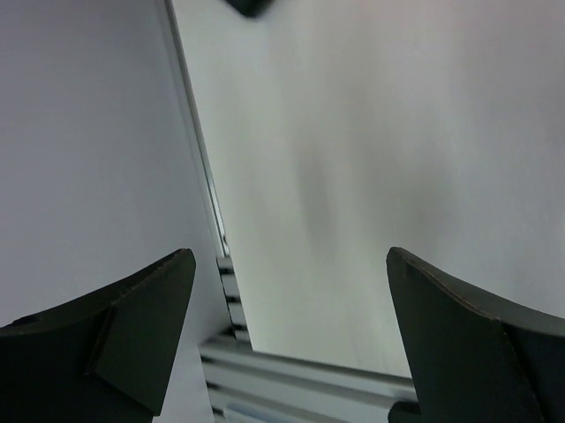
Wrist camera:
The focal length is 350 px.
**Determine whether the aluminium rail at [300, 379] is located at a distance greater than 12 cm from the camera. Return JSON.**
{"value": true}

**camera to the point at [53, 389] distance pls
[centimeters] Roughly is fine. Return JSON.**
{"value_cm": 6}

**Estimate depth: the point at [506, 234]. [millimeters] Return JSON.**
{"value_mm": 175}

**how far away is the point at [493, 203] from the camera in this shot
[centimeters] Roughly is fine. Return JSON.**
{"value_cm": 18}

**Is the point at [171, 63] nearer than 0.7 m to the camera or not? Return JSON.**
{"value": true}

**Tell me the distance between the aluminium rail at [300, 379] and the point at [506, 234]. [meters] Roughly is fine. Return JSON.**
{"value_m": 0.20}

